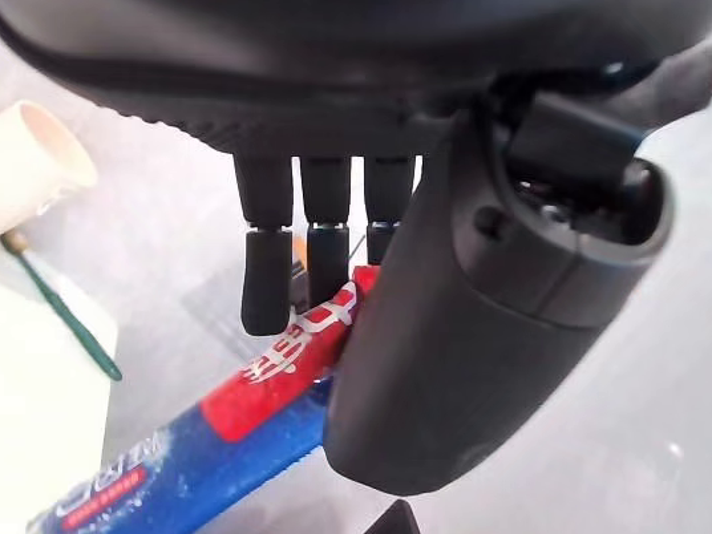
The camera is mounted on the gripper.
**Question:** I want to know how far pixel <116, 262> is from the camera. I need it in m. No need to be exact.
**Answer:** Looks like 0.47 metres.

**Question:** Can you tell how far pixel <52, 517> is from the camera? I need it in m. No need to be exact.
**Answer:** Pixel <52, 517> sits about 0.09 metres away.

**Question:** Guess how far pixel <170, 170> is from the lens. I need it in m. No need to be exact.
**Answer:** That's 0.45 metres.

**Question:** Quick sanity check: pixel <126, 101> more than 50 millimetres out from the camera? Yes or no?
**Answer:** Yes

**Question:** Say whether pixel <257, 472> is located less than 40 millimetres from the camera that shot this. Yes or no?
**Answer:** No

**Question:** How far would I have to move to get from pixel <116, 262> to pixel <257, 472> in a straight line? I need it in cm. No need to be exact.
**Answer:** Best guess: 46 centimetres.

